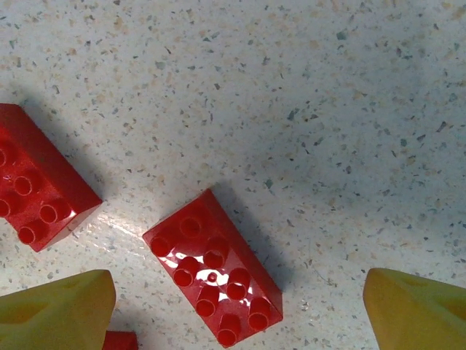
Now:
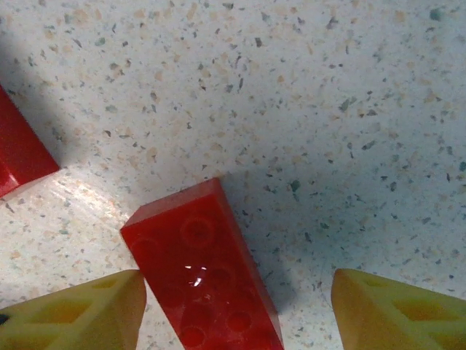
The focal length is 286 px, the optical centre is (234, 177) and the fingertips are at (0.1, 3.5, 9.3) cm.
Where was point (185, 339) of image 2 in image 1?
[200, 312]
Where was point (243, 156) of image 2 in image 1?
[225, 168]
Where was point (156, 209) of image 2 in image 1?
[166, 217]
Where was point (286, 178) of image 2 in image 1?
[261, 179]
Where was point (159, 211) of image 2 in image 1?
[166, 218]
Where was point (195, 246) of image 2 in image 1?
[192, 237]
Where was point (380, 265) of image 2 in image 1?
[358, 237]
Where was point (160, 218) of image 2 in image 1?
[166, 221]
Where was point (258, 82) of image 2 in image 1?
[224, 113]
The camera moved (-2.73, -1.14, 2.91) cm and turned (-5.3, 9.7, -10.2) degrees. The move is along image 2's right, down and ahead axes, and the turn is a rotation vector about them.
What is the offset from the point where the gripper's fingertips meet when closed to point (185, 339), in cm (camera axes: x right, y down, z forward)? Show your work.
Same point in image 1: (200, 312)
Lens distortion: small
Corrected for the turn = (200, 312) rotated by (5.3, -9.7, 10.2) degrees = (130, 273)
Disparity in y = 273 − 339 = -66 px
Pixels from centre = 273 − 177 = 96 px
Depth = (focal length × move down − pixels from centre × move ahead) ÷ disparity = (286 × (-1.14) − 96 × 2.91) ÷ (-66) = (-326.04 − 279.36) ÷ (-66) = -605.4 ÷ (-66) = 9.2 cm
Right of the camera = (x − centre x) × depth ÷ focal length = (185 − 234) × 9.2 ÷ 286 = -1.6 cm
Down from the camera = (y − centre y) × depth ÷ focal length = (339 − 177) × 9.2 ÷ 286 = 5.2 cm
From the fingertips = (right, down, depth) − fingertips = (-1.6, 5.2, 9.2) − (0.1, 3.5, 9.3) = (-1.7, 1.7, -0.1) cm
Would the fingertips close on that exact spot? maybe
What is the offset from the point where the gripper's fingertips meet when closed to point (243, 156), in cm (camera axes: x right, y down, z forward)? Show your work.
Same point in image 1: (225, 168)
Lens distortion: small
Corrected for the turn = (225, 168) rotated by (5.3, -9.7, 10.2) degrees = (180, 135)
Disparity in x = 180 − 243 = -63 px
Pixels from centre = 180 − 234 = -54 px
Depth = (focal length × move right − pixels from centre × move ahead) ÷ disparity = (286 × (-2.73) − (-54) × 2.91) ÷ (-63) = (-780.78 − (-157.14)) ÷ (-63) = -623.64 ÷ (-63) = 9.9 cm
Right of the camera = (x − centre x) × depth ÷ focal length = (243 − 234) × 9.9 ÷ 286 = 0.3 cm
Down from the camera = (y − centre y) × depth ÷ focal length = (156 − 177) × 9.9 ÷ 286 = -0.7 cm
From the fingertips = (right, down, depth) − fingertips = (0.3, -0.7, 9.9) − (0.1, 3.5, 9.3) = (0.2, -4.2, 0.6) cm
Would the fingertips close on that exact spot? no
